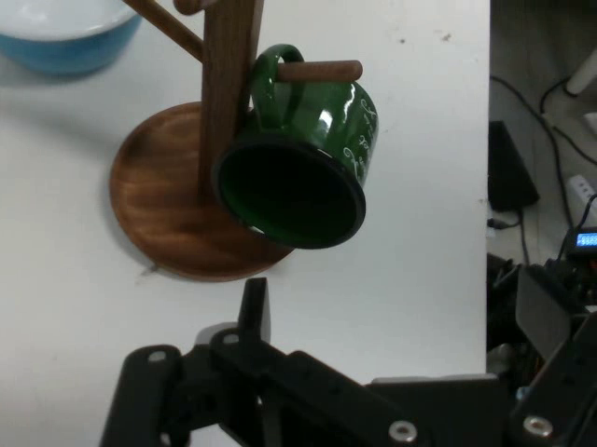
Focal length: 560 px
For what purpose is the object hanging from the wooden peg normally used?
Holding beverages for drinking.

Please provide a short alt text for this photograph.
A green mug hangs from a wooden stand on a white table, seen from above a gripper.

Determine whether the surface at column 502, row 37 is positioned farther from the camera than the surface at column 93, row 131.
Yes

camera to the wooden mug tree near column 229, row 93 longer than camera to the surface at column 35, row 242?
No

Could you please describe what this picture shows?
The picture shows a green mug with a dark rim hanging on a peg of a wooden stand with a round base, with part of a blue bowl at the upper left and black gripper parts along the bottom edge.

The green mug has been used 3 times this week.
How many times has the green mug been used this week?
3 times.

